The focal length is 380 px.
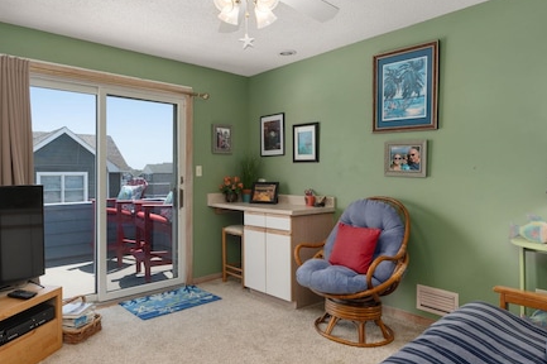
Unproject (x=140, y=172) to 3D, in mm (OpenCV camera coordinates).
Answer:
(-1390, -99, 3843)

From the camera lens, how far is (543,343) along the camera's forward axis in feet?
6.00

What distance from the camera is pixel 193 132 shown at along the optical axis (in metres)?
4.22

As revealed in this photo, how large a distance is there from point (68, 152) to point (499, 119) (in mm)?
3460

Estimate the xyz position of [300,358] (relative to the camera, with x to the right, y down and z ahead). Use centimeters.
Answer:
(16, 121, 271)

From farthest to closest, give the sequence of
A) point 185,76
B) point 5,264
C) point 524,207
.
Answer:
point 185,76, point 524,207, point 5,264

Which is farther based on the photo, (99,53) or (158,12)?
(99,53)

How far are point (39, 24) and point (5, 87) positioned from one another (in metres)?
0.61

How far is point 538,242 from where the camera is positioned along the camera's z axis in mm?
2605

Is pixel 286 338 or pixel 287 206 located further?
pixel 287 206

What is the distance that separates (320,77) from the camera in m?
4.06

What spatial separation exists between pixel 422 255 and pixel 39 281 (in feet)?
10.1

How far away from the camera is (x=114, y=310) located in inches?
134

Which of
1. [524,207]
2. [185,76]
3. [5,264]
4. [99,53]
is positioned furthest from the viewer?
[185,76]

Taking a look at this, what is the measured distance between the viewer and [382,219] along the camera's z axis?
10.9ft

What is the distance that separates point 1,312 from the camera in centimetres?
213

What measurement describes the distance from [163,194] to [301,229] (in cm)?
153

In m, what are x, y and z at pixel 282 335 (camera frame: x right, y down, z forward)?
(0.05, 1.20, 3.07)

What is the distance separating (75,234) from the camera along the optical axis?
3.36 metres

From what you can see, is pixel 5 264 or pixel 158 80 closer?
pixel 5 264

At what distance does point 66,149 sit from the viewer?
324 cm

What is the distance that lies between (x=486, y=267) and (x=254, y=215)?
6.47 feet

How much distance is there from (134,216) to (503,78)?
11.0 feet
